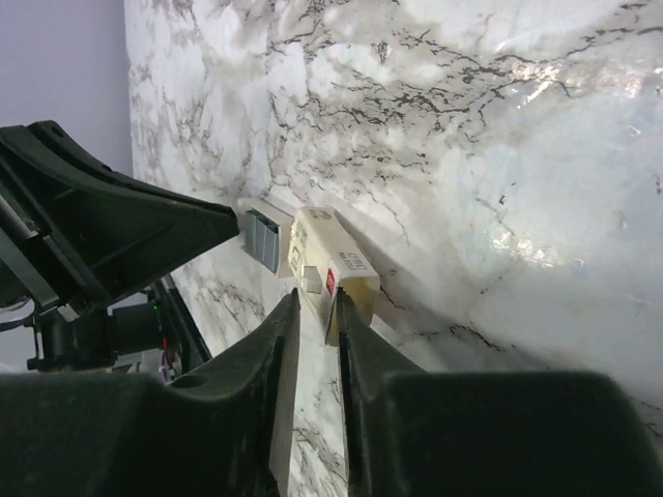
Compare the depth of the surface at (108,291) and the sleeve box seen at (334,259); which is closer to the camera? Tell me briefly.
Should be the sleeve box seen at (334,259).
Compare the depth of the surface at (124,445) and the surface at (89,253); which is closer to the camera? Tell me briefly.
Should be the surface at (124,445).
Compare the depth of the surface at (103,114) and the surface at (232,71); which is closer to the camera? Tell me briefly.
Should be the surface at (232,71).
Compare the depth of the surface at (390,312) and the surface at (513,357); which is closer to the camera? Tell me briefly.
Should be the surface at (513,357).
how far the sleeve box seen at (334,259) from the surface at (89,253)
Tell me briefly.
About 150 mm, straight-line.
